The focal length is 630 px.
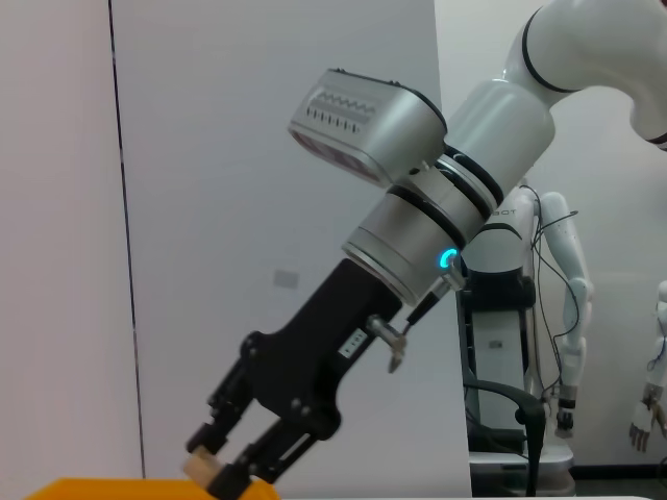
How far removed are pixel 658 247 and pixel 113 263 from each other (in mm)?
2313

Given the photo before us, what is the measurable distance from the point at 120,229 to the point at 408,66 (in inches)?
15.38

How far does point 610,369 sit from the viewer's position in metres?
2.536

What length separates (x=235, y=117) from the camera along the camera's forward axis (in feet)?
2.477

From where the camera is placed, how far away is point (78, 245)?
0.685m

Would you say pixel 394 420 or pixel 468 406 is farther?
pixel 468 406

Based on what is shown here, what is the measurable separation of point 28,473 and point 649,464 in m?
2.601

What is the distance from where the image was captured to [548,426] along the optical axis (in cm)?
233.4

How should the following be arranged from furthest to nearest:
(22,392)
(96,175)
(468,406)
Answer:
1. (468,406)
2. (96,175)
3. (22,392)

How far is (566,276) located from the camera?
2212mm

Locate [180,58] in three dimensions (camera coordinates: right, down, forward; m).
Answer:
(-0.173, -0.230, 0.757)

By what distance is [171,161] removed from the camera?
30.09 inches

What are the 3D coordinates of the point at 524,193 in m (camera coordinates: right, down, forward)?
(0.676, -0.204, 2.180)

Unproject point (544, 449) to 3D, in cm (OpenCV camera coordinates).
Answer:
(77.9, 70.5, 229.3)

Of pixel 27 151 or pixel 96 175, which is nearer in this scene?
pixel 27 151

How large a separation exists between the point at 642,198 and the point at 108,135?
7.433ft

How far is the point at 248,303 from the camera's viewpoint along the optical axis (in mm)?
766

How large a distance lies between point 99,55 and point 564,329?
211.4 cm

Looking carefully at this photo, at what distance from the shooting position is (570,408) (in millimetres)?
2218

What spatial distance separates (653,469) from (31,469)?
2625mm

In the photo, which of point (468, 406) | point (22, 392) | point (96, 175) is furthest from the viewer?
point (468, 406)

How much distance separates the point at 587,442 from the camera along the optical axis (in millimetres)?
2577

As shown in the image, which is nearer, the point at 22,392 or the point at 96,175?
the point at 22,392
